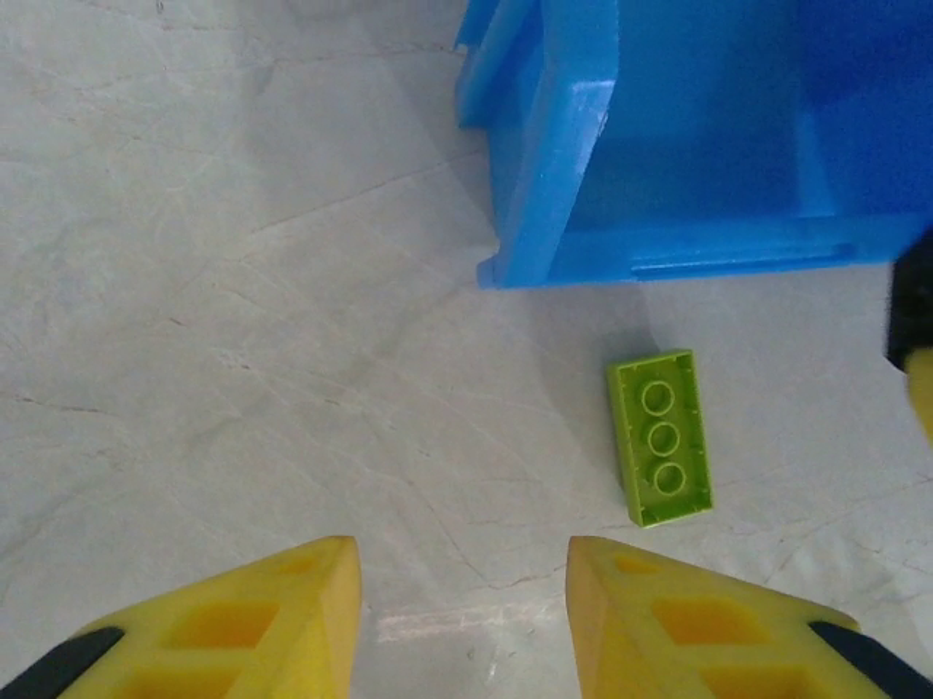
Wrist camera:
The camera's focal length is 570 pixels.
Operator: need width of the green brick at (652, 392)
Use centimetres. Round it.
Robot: Roughly 3cm
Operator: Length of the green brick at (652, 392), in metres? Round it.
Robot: Roughly 0.06m
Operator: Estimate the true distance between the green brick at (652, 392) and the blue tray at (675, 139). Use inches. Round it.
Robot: Roughly 4in
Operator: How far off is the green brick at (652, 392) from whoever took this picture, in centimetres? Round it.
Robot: Roughly 22cm
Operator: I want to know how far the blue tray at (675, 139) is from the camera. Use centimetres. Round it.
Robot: Roughly 22cm
